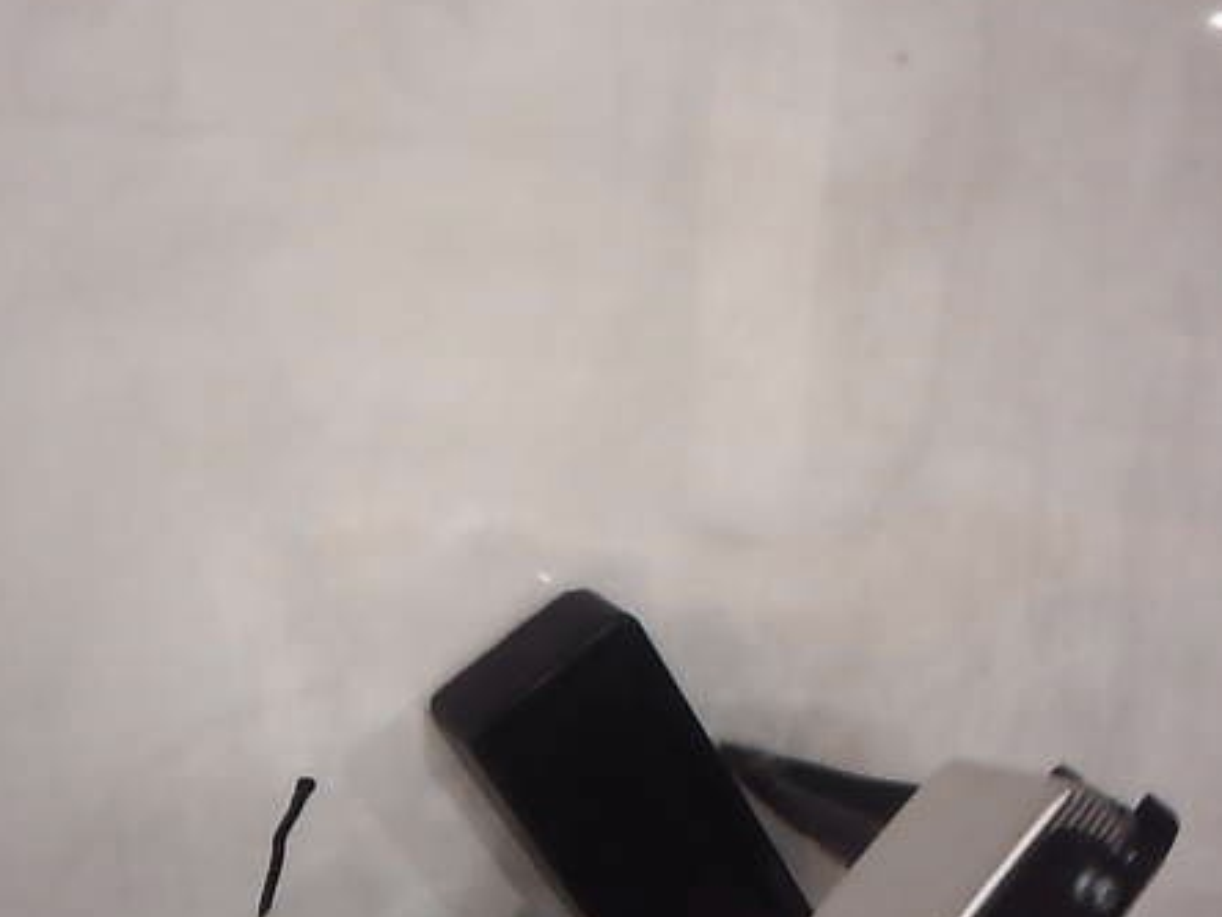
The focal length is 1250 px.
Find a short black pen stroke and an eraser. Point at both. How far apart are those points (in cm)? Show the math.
Short black pen stroke: at (279, 844), depth ≈ 29.3 cm
Eraser: at (623, 824), depth ≈ 29.6 cm
Gap across the image ≈ 8.1 cm
Depth gap = 29.6 - 29.3 = 0.3 cm
Straight-line distance = √(gap across the image² + depth gap²) = √(8.1² + 0.3²) = 8.1 cm
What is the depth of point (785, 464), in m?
0.32
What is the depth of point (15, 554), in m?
0.26
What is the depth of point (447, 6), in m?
0.26
